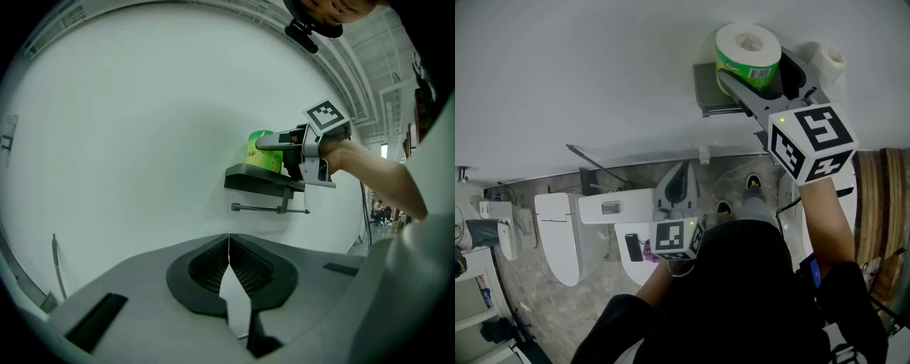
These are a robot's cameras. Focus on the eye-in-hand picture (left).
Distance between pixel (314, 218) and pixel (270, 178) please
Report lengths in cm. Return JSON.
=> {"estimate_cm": 44.1}
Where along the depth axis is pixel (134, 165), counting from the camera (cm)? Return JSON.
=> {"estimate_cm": 20.8}
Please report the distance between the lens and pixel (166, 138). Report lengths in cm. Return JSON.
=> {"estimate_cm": 23.2}
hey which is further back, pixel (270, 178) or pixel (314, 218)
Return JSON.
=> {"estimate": "pixel (314, 218)"}
